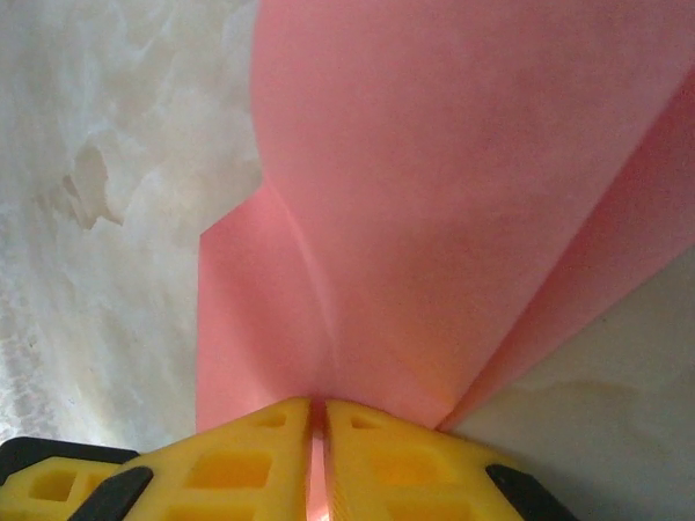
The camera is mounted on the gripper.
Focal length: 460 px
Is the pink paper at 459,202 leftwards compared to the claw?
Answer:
No.
